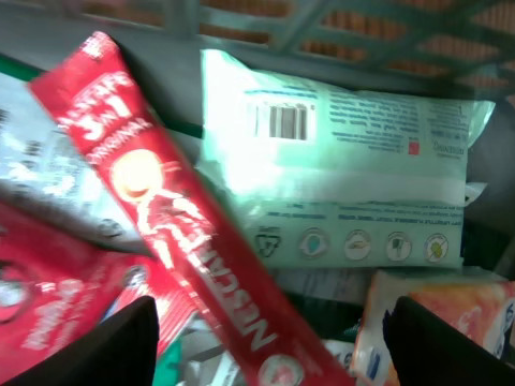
If a horizontal line sweeps up the photo from its bottom edge, which would it touch first, the red Original packet @ (24, 285) or the pale green wipes pack @ (334, 162)? -> the red Original packet
From the point of view of a person staring straight into this camera, is the red Original packet @ (24, 285) toward their right or left? -> right
Viewing this image upside down (turned, not mirrored), which side of the pale green wipes pack @ (334, 162) is the red Nescafe stick pack @ (88, 94) on, left or right? -> right
If the pale green wipes pack @ (334, 162) is tapped gently on its right side as the camera sees it, so it shifts a bit, are the red Original packet @ (24, 285) and the pale green wipes pack @ (334, 162) further apart or closer together afterwards? -> closer together
